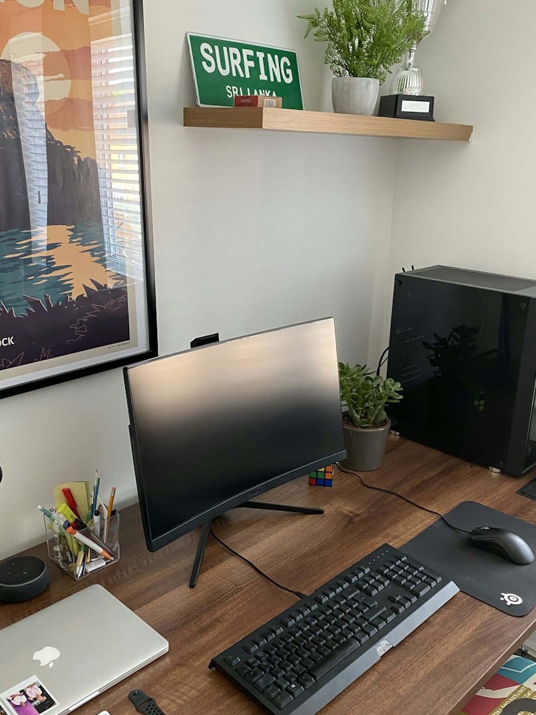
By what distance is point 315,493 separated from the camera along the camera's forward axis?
5.27 feet

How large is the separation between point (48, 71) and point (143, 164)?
26cm

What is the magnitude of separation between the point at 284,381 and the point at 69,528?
545mm

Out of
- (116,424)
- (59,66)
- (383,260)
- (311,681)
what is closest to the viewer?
(311,681)

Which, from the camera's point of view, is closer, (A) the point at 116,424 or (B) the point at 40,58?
(B) the point at 40,58

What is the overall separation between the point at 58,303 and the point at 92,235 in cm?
16

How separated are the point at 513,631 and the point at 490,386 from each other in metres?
0.69

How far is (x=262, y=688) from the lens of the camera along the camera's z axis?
3.25 ft

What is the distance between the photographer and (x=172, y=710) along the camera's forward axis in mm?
974

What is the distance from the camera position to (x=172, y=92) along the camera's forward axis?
1415 mm

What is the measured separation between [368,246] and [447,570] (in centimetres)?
108

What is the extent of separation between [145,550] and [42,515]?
0.24 m

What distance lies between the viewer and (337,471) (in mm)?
1717

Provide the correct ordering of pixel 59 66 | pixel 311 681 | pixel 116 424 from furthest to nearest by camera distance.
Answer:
pixel 116 424 → pixel 59 66 → pixel 311 681

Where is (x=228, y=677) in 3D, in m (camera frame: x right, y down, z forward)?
(-0.06, 0.52, 1.03)

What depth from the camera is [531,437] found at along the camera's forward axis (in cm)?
166

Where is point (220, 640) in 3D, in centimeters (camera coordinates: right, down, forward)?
(-8, 49, 111)

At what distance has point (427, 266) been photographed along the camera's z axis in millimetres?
2052

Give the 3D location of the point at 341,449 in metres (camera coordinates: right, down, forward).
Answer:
(0.18, 0.23, 1.58)

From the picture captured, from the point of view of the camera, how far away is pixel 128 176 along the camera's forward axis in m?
1.35

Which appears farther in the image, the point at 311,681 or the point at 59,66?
the point at 59,66

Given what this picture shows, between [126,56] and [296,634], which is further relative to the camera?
[126,56]

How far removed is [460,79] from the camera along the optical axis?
1847 millimetres
